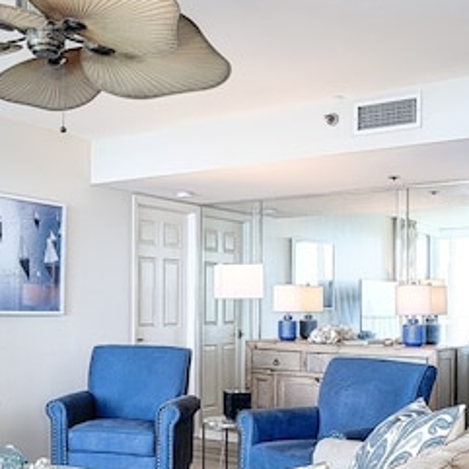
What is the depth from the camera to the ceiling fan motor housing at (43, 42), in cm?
220.0
